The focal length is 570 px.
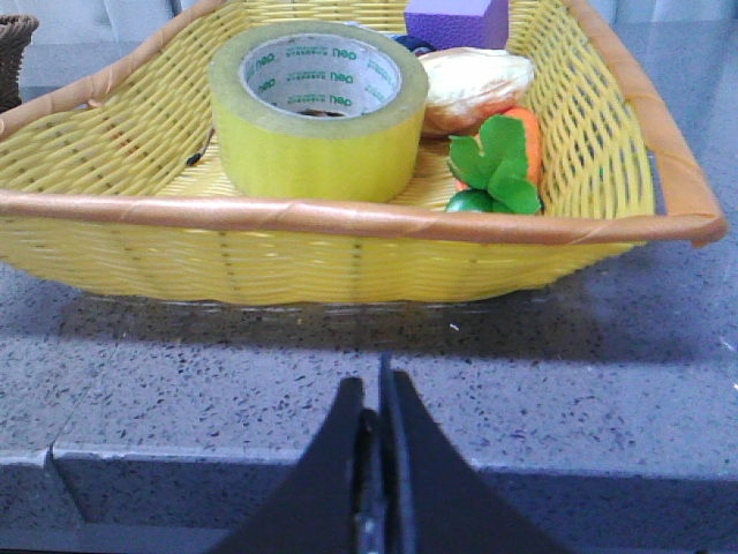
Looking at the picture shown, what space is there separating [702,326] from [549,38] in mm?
264

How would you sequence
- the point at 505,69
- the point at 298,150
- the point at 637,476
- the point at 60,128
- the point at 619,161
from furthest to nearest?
the point at 505,69, the point at 60,128, the point at 298,150, the point at 619,161, the point at 637,476

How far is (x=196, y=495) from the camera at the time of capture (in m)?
0.19

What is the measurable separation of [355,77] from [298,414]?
0.21m

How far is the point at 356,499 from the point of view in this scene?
7.2cm

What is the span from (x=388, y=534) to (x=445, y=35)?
378mm

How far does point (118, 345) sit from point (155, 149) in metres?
0.16

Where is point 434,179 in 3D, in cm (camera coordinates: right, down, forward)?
(3.9, -4.8, 32.3)

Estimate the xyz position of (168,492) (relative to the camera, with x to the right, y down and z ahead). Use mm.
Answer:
(-65, 76, 191)

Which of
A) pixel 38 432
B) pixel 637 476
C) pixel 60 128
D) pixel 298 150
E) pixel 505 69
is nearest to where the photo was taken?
pixel 637 476

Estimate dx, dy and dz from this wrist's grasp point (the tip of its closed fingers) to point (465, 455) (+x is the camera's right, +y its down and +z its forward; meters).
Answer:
(0.028, 0.028, 0.062)

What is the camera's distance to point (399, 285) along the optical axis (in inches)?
8.80

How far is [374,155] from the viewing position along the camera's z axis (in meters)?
0.27

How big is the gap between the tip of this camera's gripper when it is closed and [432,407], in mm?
82

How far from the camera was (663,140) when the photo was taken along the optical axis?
210 millimetres

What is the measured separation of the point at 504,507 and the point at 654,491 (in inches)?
5.24

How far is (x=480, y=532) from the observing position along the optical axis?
0.06m

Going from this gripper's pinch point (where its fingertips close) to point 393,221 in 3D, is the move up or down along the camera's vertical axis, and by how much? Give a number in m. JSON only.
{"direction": "up", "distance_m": 0.046}

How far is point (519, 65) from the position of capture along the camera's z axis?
12.79 inches

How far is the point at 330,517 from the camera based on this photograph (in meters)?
0.07

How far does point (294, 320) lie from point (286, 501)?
0.17 meters

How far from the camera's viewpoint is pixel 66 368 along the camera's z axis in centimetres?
21.8

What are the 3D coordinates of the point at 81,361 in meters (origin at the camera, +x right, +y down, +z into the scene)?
(-0.110, 0.038, 0.221)

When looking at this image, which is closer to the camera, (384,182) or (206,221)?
(206,221)

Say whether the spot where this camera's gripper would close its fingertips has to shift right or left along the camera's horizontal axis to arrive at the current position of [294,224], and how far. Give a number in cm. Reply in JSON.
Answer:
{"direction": "left", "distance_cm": 2.6}

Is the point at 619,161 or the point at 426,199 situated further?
the point at 426,199

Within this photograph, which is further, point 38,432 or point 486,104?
point 486,104
